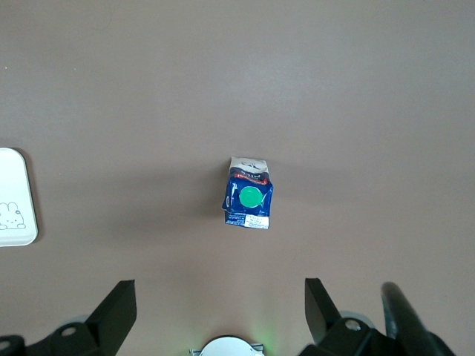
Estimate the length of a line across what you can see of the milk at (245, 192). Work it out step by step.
Actual size ≈ 7.2 cm
Edge pixels: (225, 190), (271, 195)
Size in pixels = √((271 - 225)² + (195 - 190)²) = 46 px
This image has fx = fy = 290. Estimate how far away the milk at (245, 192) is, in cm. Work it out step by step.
Distance = focal length · actual size / size in pixels = 290 · 7.2 / 46 = 45.4 cm
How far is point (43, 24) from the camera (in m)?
0.563
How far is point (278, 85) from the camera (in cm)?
60.1
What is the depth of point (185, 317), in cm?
70.7
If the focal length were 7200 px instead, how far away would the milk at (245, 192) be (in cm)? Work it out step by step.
Distance = focal length · actual size / size in pixels = 7200 · 7.2 / 46 = 1127.0 cm
